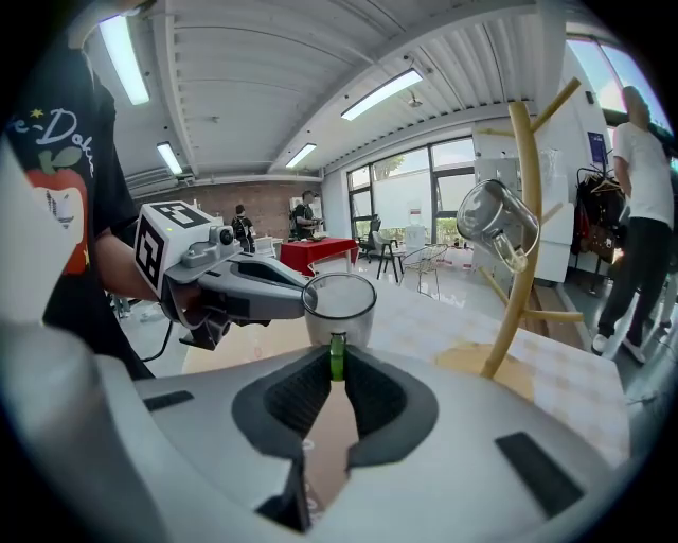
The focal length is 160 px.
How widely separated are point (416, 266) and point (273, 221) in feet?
13.51

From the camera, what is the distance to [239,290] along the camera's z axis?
11.6 centimetres

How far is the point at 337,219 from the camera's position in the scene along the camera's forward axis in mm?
4914

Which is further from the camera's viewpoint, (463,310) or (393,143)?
(393,143)

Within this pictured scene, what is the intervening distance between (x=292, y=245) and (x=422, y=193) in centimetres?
302.4

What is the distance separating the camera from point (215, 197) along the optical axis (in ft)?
11.52

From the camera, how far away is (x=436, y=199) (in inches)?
112.49

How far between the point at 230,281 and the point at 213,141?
151.71 inches

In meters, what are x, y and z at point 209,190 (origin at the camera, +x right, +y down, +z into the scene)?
(-3.455, -2.126, 3.365)

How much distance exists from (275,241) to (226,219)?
155.3cm

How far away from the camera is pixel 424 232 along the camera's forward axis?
109.00 inches

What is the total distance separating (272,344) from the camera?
29.9cm

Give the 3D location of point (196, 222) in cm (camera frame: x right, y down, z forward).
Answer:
(-14.1, -4.7, 12.6)

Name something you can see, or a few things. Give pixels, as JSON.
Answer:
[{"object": "wooden mug tree", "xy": [527, 170]}, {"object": "clear cup", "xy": [340, 307]}]

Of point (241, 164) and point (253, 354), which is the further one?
point (241, 164)

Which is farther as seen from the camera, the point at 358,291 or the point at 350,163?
the point at 350,163

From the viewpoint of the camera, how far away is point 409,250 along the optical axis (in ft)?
9.73

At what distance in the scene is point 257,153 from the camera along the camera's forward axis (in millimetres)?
3036
